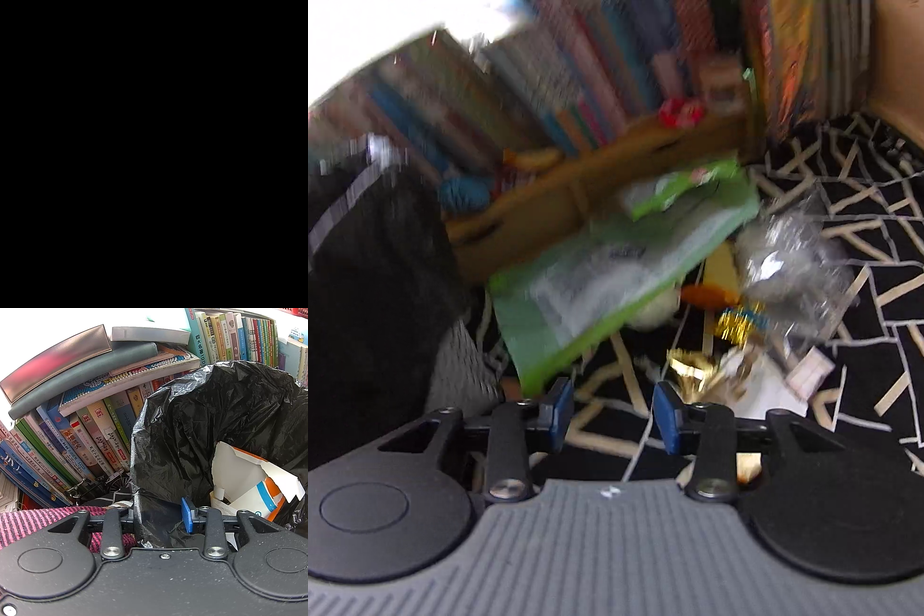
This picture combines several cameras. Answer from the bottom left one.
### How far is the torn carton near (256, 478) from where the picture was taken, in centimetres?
25.9 cm

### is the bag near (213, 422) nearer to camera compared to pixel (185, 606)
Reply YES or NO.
NO

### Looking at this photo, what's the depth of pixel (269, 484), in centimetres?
23.3 cm

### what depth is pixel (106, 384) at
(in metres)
0.201 m

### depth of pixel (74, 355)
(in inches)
6.7 in

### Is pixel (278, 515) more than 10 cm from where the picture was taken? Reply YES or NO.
YES

